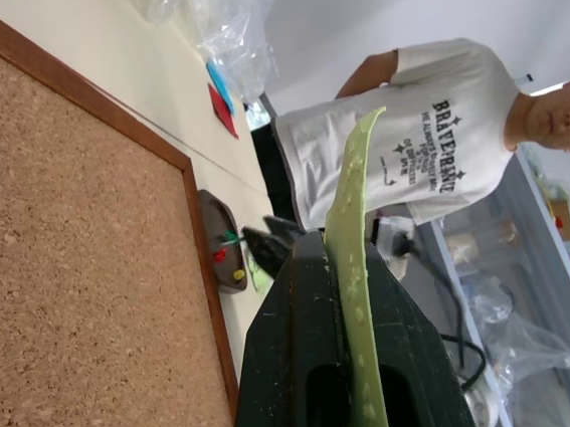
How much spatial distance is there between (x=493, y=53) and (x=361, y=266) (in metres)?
1.009

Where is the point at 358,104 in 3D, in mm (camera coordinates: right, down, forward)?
(168, -249, 905)

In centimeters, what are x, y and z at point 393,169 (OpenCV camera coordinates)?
(24.9, -10.2, 90.9)

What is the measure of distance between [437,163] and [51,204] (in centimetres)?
87.1

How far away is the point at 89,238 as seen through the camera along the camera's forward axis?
18.6 cm

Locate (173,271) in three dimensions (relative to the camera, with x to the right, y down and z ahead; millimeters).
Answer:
(-72, 38, 256)

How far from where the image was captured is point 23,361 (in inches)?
5.29

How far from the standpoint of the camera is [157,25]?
386 millimetres

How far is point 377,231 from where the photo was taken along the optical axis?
351 mm

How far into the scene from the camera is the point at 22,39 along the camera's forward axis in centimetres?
18.1

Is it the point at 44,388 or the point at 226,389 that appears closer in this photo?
the point at 44,388

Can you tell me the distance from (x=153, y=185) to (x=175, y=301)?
0.079 meters

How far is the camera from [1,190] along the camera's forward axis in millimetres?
147

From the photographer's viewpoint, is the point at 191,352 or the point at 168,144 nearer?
the point at 191,352

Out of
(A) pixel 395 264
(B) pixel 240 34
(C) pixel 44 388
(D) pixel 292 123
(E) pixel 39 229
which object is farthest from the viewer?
(D) pixel 292 123

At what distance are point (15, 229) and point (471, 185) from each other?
96.1 cm

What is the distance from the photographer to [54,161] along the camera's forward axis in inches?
7.07

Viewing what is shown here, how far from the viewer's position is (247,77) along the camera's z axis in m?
0.569

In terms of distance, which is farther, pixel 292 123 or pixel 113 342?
pixel 292 123

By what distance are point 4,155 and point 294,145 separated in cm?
75.7

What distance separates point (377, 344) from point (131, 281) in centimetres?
17.6

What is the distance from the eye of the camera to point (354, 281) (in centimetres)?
6.8

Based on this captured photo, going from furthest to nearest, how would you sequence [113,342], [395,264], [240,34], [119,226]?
[240,34]
[395,264]
[119,226]
[113,342]
